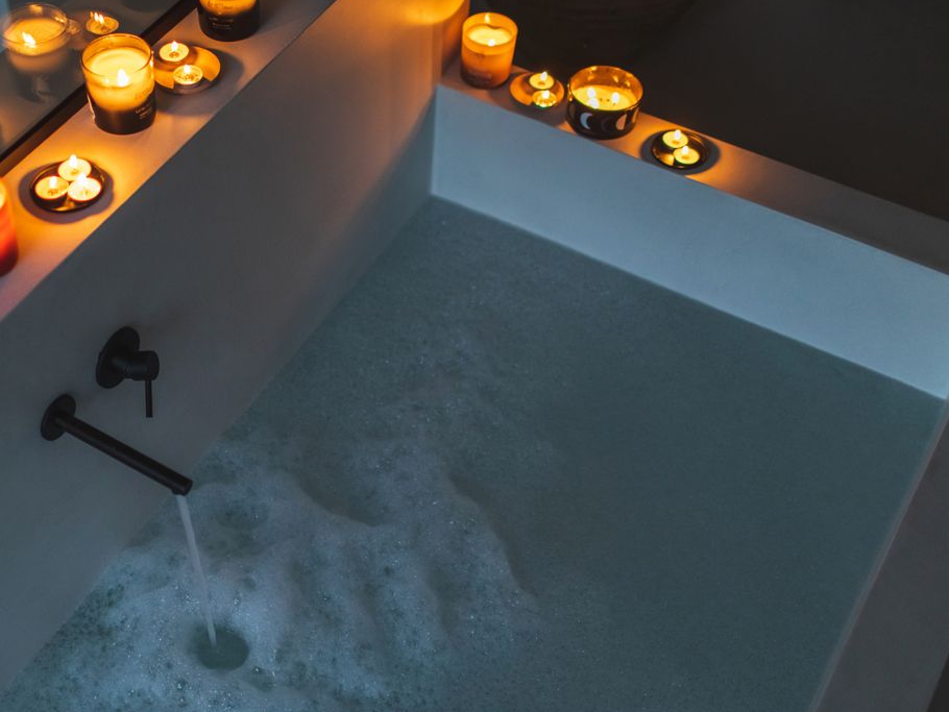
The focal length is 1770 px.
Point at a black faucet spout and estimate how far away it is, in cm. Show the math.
Pixel: (107, 445)
Edge pixels: (45, 411), (191, 489)
Apparent span = √((191 − 45)² + (489 − 411)²) = 166 px
Real span ≈ 15.8 cm
Distance from the camera = focal length × real span ÷ apparent span = 1770 × 15.8 ÷ 166 = 168.5 cm
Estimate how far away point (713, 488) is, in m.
2.04
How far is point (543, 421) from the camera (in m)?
2.10
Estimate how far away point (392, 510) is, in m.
2.01
